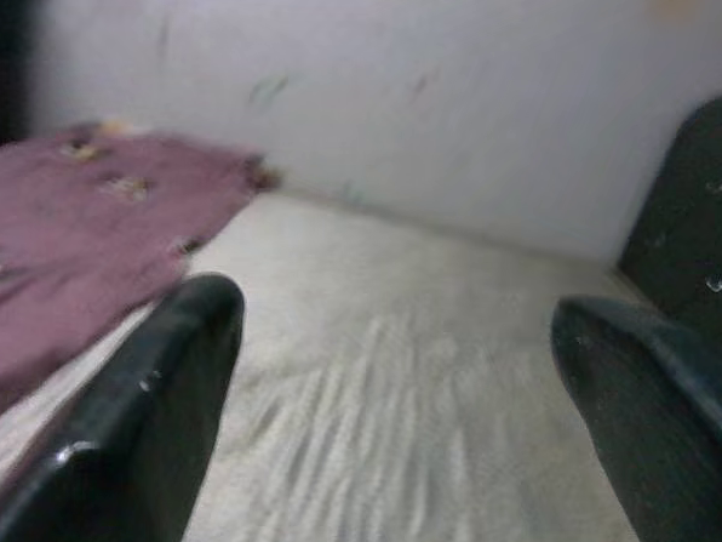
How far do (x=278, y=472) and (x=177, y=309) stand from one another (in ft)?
1.73

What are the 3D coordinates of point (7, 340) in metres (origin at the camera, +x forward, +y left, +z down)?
(0.622, 0.445, 0.087)

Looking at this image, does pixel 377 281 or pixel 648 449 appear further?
pixel 377 281

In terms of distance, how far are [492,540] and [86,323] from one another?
1.978ft

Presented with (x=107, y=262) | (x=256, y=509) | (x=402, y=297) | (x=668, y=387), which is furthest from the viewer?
(x=402, y=297)

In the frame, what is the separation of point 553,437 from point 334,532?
0.37m

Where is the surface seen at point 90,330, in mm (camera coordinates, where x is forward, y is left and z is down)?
(693, 381, 84)

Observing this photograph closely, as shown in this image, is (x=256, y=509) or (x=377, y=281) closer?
(x=256, y=509)

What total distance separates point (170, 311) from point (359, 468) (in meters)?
0.55

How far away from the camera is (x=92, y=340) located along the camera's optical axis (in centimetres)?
68.4

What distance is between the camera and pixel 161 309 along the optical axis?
0.08 m

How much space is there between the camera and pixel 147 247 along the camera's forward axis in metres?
0.93

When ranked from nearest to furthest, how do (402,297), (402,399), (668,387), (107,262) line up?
(668,387), (402,399), (107,262), (402,297)

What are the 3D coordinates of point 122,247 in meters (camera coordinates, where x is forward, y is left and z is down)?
(0.910, 0.440, -0.043)

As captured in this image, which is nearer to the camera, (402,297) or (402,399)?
(402,399)

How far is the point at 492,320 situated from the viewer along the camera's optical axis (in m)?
1.00

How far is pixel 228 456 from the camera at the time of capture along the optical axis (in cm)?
56.0

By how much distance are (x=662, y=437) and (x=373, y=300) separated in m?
0.91

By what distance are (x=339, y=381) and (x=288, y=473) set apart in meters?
0.19

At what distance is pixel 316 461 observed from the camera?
57.9 cm

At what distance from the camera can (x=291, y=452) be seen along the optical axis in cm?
58.3

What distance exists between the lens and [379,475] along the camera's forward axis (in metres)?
0.58

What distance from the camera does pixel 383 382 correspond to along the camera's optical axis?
29.23 inches
